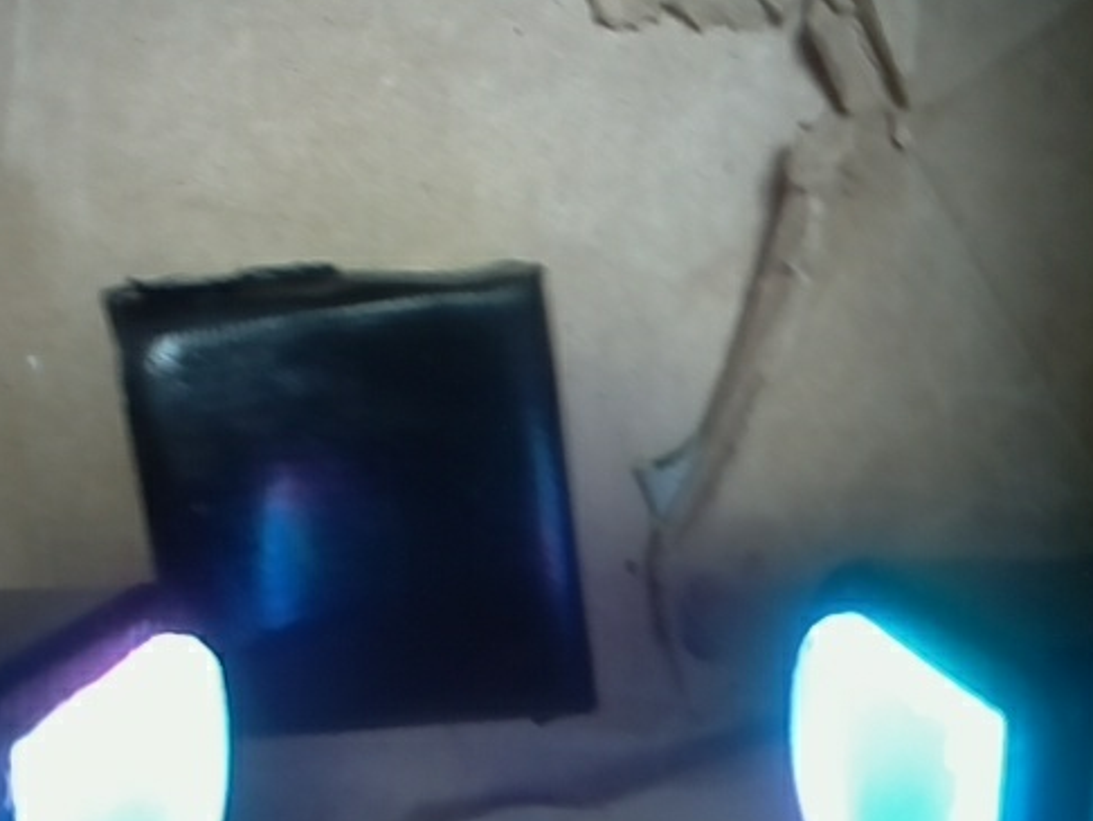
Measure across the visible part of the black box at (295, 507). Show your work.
Physical size ≈ 4.1 cm
Opposite edges: (148, 527), (565, 472)
Size in the image = √((565 − 148)² + (527 − 472)²) = 421 px
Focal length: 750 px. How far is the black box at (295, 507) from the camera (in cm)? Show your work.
Distance from the camera = focal length × physical size / size in the image = 750 × 4.1 / 421 = 7.3 cm
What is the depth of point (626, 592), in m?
0.093
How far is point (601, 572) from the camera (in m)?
0.093
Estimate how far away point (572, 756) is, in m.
0.094
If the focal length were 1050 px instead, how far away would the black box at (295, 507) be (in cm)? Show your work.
Distance from the camera = focal length × physical size / size in the image = 1050 × 4.1 / 421 = 10.2 cm
